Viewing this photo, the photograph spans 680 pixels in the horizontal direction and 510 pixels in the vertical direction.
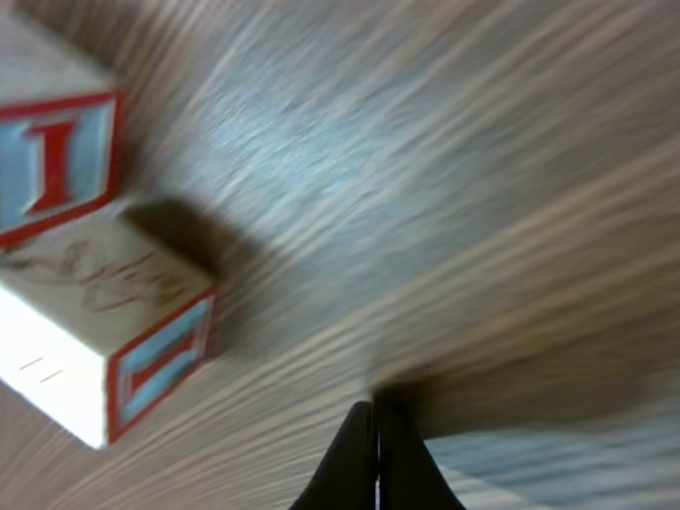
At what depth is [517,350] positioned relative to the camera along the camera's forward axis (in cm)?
7.4

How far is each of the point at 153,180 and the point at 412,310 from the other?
0.060 m

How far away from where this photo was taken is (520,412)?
0.262ft

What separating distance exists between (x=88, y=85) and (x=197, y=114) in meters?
0.020

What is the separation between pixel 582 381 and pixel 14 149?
0.327 ft

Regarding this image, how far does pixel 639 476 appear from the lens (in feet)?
0.242

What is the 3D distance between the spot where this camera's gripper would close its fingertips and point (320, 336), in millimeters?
21

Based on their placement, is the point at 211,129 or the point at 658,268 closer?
the point at 658,268

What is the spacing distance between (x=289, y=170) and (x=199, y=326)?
4.3cm

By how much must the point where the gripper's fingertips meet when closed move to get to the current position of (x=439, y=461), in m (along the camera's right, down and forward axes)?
(0.013, 0.009, 0.000)

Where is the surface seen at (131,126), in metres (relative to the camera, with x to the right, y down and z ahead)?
(-0.041, -0.025, 0.094)

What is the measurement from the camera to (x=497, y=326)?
7.4 cm

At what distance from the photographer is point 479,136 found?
0.063 meters

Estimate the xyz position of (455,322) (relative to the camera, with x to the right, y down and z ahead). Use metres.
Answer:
(0.020, 0.012, 0.078)

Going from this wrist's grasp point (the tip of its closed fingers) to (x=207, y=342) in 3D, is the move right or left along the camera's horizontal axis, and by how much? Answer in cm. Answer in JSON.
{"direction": "left", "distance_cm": 3.9}

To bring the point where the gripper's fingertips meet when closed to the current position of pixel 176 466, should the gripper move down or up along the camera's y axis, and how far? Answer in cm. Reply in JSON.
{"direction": "down", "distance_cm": 3.4}

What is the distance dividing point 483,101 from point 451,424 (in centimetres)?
6.1

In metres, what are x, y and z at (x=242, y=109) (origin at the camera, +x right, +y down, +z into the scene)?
(-0.016, -0.025, 0.080)

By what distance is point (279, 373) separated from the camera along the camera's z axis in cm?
10.6

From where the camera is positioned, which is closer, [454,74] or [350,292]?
[454,74]

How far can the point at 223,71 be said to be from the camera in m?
0.078

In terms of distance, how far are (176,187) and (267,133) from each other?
0.027 metres

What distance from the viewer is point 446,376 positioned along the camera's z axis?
8.4 centimetres

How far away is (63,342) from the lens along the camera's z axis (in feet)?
0.267

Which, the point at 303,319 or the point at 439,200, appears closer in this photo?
the point at 439,200
